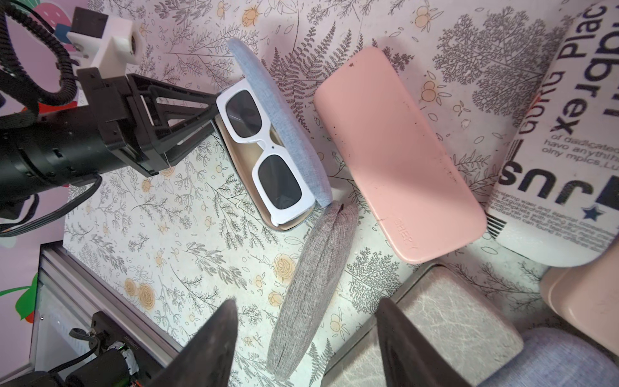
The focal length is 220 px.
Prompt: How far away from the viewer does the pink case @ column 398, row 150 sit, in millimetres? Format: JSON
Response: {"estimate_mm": 174}

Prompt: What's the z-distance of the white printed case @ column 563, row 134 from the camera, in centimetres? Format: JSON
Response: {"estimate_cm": 13.9}

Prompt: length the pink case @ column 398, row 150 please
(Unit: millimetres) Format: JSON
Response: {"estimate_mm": 166}

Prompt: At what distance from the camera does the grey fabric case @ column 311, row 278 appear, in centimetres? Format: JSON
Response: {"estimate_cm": 19.2}

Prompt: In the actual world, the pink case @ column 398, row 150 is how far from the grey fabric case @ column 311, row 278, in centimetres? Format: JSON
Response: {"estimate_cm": 12.5}

